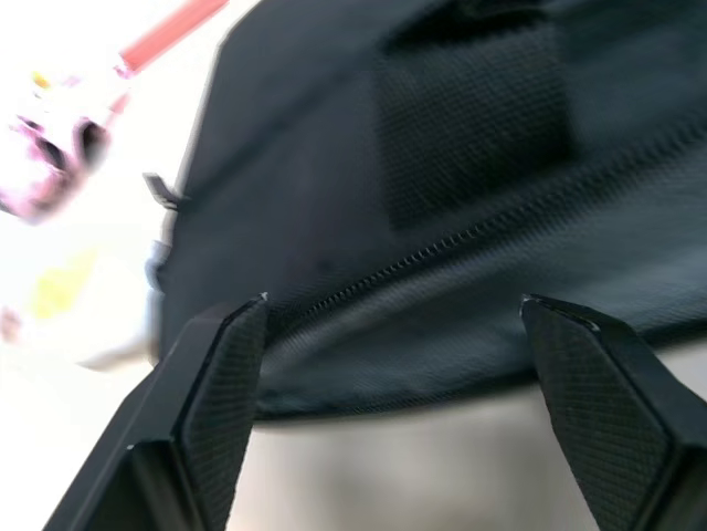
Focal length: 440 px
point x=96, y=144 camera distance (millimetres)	388
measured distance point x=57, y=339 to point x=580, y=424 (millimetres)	300
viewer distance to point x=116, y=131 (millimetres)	389
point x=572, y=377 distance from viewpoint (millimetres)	77
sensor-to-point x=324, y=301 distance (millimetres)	96
